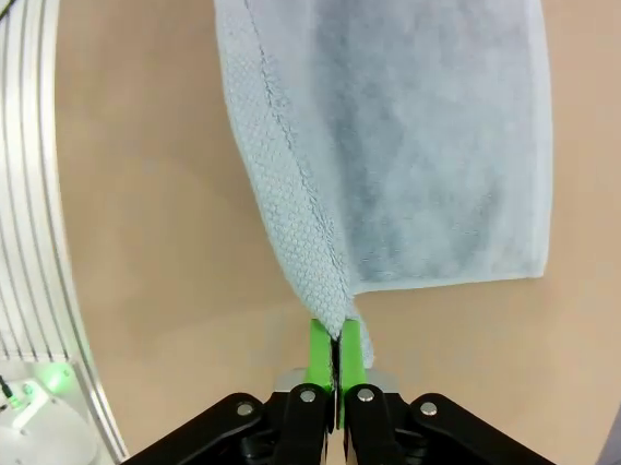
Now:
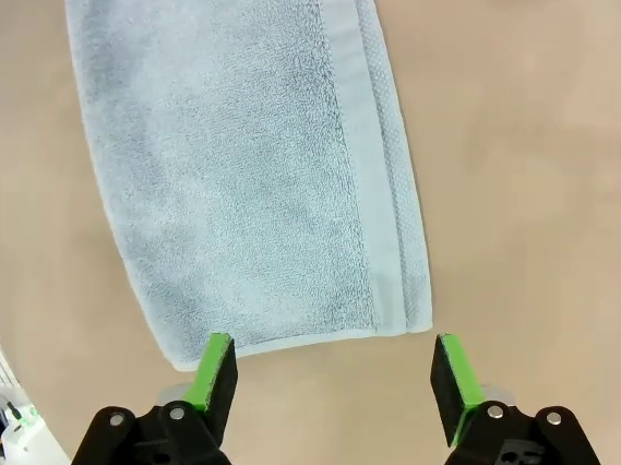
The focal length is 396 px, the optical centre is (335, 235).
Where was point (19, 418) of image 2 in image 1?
[9, 396]
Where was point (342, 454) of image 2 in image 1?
[458, 388]
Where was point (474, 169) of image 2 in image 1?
[580, 174]
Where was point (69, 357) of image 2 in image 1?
[206, 300]
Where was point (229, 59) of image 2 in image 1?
[469, 65]
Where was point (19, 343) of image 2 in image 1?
[121, 285]
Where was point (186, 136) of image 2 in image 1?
[428, 107]
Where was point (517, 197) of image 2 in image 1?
[596, 195]
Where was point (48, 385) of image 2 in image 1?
[147, 339]
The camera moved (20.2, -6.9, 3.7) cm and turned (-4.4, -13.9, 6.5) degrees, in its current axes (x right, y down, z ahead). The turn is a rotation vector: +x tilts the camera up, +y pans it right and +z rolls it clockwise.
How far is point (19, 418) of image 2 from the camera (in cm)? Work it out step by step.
Same point in image 1: (9, 396)
Lens distortion: too large to triangulate
Depth by eye ≈ 43.7 cm
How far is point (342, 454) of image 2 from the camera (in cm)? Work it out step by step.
Same point in image 1: (458, 388)
Lens distortion: too large to triangulate
Depth by eye ≈ 27.2 cm
